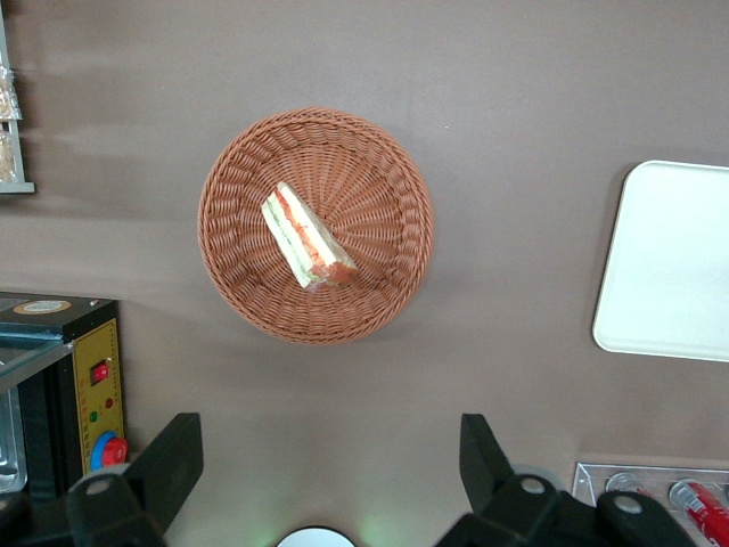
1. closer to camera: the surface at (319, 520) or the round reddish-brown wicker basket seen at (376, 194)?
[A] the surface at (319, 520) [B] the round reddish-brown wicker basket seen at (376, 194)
[B]
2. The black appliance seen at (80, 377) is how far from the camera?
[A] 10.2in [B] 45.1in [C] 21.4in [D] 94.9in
[C]
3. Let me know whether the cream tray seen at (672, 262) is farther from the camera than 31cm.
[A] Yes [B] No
[A]
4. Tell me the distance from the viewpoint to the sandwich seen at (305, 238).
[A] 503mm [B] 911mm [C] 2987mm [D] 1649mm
[A]
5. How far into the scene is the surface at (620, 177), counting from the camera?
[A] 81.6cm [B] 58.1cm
[B]
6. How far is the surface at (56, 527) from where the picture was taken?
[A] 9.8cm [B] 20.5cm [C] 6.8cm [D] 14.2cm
[A]
